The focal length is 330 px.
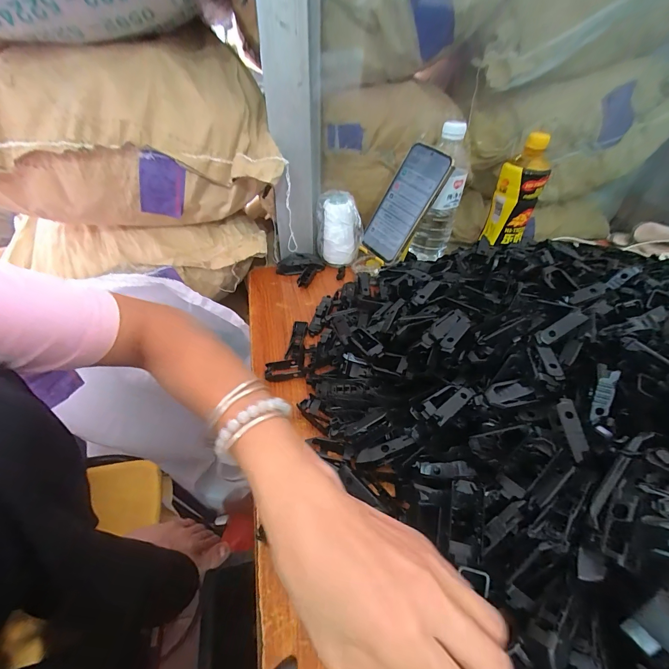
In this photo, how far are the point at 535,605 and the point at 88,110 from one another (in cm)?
62.9

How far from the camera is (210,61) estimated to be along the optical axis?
0.461m

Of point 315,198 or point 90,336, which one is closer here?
point 90,336

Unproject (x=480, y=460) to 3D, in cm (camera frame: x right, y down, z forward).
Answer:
(11.8, 10.2, 26.9)

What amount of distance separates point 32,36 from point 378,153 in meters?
0.453

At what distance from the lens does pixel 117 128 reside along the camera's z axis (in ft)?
1.335

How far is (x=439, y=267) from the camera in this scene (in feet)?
1.378

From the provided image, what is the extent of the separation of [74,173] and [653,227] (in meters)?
0.956

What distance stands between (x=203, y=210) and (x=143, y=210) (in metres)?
0.082

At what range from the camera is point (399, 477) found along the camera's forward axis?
292mm

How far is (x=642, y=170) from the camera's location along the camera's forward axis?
0.871 meters

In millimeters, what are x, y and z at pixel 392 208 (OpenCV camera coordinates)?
(90, -195, 514)

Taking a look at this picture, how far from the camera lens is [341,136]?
0.547 metres

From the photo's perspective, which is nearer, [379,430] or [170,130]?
[379,430]

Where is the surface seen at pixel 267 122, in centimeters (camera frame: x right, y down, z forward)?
(-9.5, -29.9, 46.8)

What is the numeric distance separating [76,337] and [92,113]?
0.336m

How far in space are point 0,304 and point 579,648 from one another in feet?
1.282

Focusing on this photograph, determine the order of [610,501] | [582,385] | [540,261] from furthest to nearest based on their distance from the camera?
1. [540,261]
2. [582,385]
3. [610,501]

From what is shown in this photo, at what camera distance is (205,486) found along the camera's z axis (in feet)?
2.326

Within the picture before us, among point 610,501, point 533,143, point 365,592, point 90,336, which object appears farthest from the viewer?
point 533,143

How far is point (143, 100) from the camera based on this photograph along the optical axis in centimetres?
41.2

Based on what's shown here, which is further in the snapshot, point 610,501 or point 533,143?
point 533,143

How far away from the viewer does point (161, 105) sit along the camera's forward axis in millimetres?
420
